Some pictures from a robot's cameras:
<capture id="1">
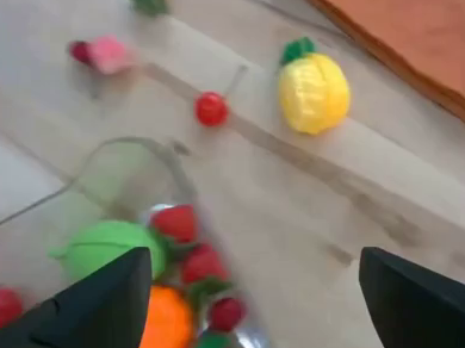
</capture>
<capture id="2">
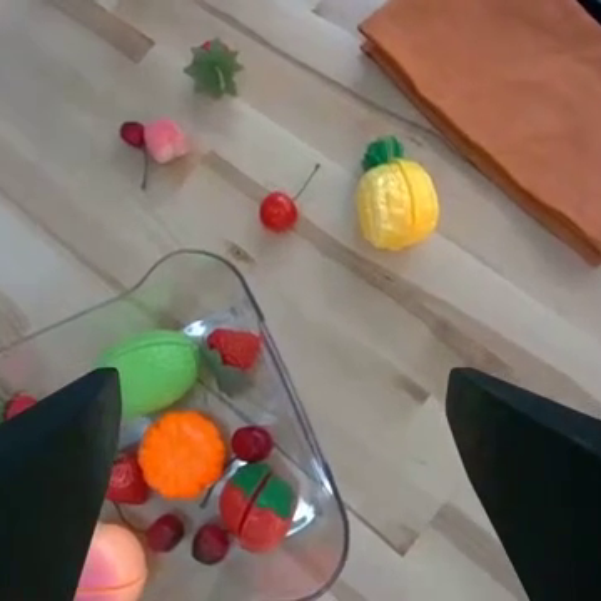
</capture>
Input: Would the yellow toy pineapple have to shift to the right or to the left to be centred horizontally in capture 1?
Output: left
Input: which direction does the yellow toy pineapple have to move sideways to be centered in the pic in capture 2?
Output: left
